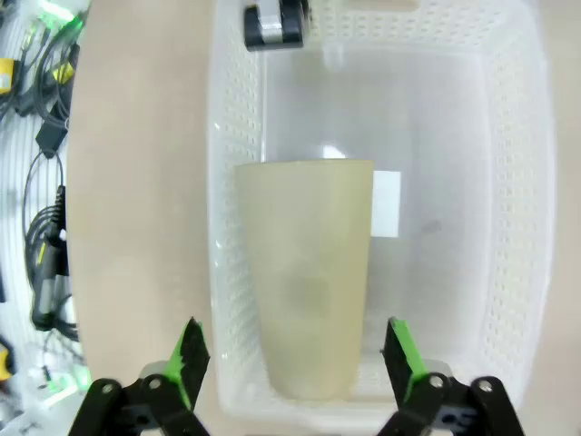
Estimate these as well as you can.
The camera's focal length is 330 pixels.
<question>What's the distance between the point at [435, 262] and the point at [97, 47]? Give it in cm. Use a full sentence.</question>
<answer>The 3D distance between the point at [435, 262] and the point at [97, 47] comes to 39.4cm.</answer>
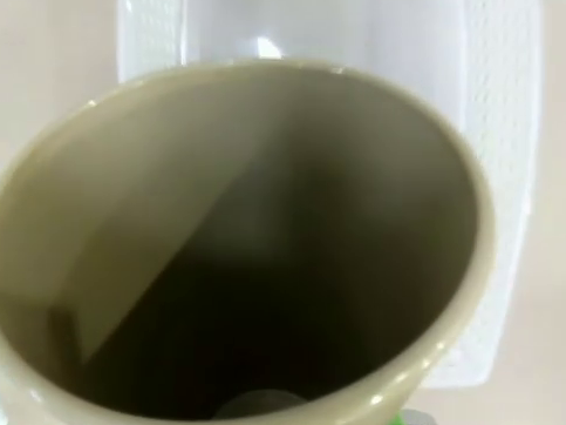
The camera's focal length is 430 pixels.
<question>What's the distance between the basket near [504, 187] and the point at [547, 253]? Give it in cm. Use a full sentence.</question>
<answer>The 3D distance between the basket near [504, 187] and the point at [547, 253] comes to 7.2cm.</answer>
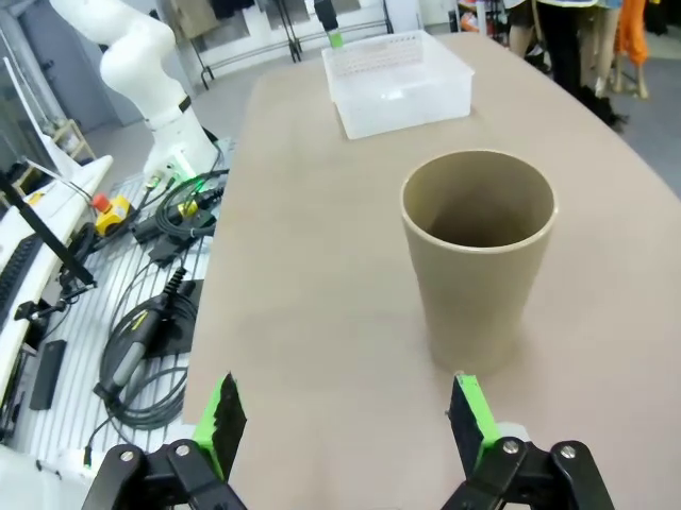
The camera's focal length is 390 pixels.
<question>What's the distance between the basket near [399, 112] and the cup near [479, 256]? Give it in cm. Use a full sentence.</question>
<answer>The 3D distance between the basket near [399, 112] and the cup near [479, 256] comes to 41.8cm.</answer>
